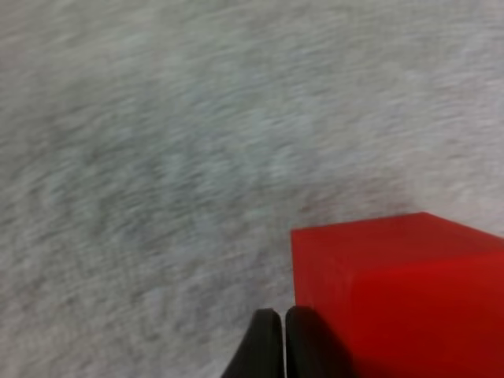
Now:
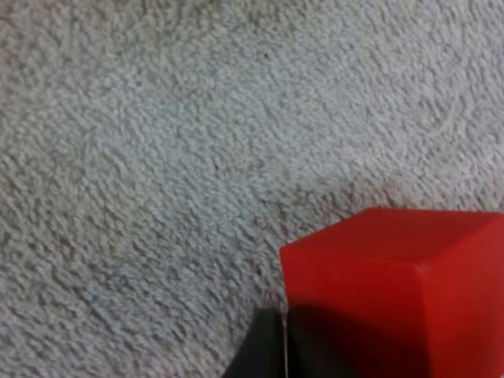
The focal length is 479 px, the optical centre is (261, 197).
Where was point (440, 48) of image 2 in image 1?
out of view
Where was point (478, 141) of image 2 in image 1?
out of view
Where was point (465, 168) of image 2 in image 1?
out of view
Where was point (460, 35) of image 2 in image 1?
out of view
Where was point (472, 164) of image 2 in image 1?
out of view
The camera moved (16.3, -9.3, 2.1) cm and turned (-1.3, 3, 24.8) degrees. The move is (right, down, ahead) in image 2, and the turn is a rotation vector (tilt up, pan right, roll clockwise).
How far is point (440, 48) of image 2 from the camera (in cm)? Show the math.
In image 1: out of view, so can't triangulate
Depth by eye ~ 13.0 cm
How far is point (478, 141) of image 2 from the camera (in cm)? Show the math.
In image 1: out of view, so can't triangulate
Depth by eye ~ 13.6 cm
